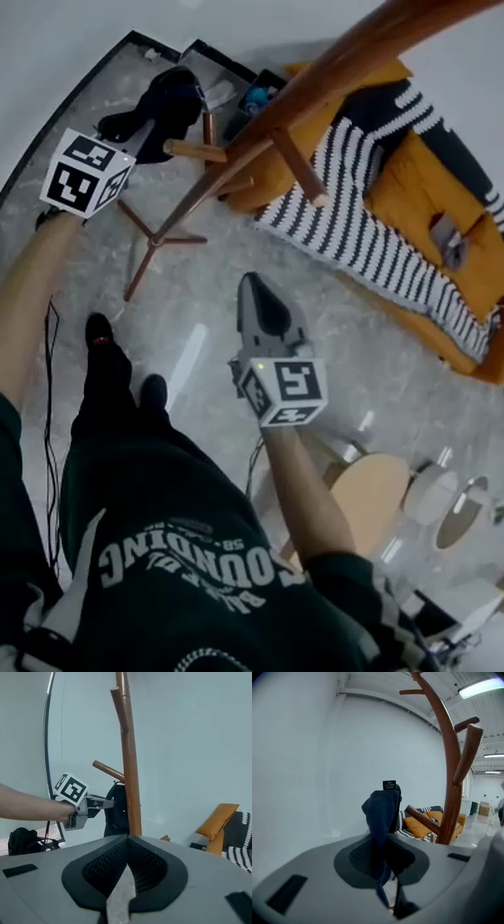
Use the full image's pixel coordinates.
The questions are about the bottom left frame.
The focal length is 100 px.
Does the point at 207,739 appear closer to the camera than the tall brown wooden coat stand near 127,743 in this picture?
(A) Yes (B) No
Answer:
(B)
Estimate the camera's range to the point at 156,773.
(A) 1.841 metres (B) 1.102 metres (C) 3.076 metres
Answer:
(B)
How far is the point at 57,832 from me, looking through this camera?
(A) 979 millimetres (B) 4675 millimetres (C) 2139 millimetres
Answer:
(A)
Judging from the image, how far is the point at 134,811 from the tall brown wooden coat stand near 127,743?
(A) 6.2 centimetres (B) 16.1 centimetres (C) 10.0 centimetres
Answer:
(B)
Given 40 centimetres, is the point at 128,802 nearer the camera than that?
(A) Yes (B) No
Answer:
(A)
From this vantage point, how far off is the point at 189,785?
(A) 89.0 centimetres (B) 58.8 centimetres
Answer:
(A)
